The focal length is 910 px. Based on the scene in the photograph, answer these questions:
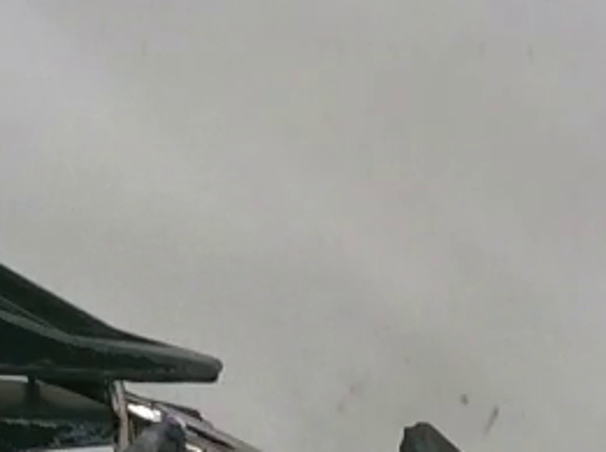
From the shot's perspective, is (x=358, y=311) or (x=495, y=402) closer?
(x=495, y=402)

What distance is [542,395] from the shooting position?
16.70 inches

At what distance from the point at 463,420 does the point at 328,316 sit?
8.9cm

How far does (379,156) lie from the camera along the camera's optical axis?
0.510 m

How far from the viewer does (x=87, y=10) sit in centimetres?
61.4

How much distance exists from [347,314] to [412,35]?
0.594 ft

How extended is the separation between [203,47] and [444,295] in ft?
0.753

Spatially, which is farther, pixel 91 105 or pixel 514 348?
pixel 91 105

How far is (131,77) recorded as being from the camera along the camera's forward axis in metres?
0.577

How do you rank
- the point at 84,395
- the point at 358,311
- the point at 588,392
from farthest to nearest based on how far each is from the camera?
the point at 358,311 > the point at 588,392 > the point at 84,395

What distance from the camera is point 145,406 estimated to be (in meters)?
0.197

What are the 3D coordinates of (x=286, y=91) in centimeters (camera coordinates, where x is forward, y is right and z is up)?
(54.6, -1.0, 7.8)

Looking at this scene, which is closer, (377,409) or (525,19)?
(377,409)

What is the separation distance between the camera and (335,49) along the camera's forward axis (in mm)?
554

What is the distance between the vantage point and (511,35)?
53.2 cm

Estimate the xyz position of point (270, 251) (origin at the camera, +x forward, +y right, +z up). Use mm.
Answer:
(494, -18, -15)

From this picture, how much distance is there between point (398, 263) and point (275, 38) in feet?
0.577

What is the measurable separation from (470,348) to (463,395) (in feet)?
0.081

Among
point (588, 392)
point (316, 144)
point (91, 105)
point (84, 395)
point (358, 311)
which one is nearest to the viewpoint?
point (84, 395)

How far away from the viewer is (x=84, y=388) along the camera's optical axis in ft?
0.654

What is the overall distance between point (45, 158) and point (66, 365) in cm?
39.8

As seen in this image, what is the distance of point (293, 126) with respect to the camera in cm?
53.2

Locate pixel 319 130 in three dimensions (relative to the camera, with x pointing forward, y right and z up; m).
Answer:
(0.528, 0.009, 0.053)
